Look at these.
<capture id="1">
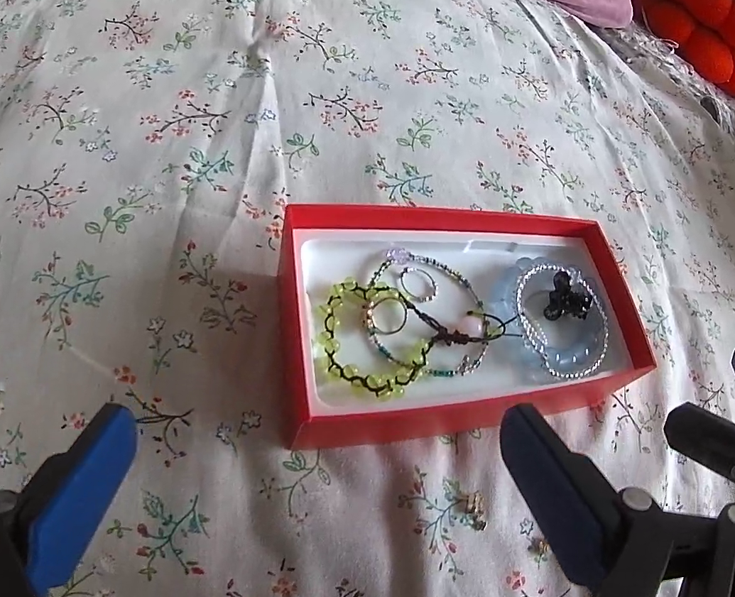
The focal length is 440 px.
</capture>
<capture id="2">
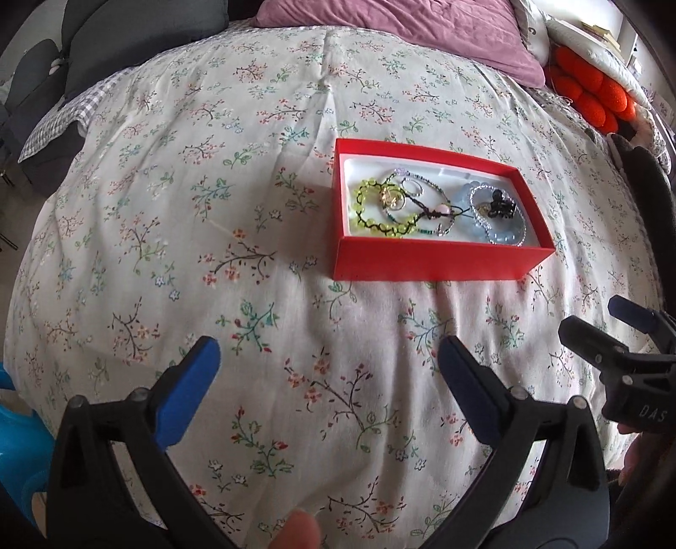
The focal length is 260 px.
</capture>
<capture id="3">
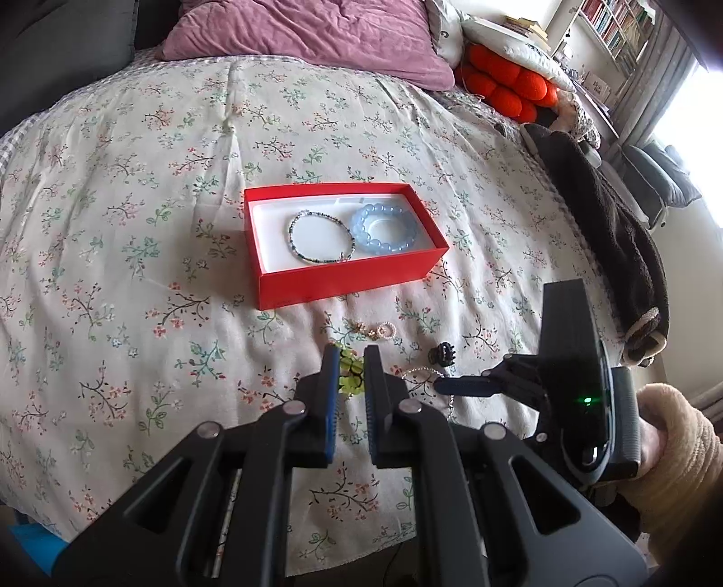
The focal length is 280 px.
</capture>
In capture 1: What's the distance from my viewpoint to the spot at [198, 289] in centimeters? 20.1cm
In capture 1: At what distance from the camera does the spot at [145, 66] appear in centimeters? 27.6cm
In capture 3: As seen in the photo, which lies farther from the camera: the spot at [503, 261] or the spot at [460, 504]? The spot at [503, 261]
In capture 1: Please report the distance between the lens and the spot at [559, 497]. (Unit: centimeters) 8.0cm
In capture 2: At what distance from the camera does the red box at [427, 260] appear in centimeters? 16.3cm
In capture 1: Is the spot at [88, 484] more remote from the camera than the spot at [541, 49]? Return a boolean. False
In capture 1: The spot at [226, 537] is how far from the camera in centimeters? 15.6cm
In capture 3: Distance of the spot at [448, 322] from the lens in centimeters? 27.9cm
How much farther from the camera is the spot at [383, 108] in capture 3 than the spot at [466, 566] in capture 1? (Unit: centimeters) 27.7cm
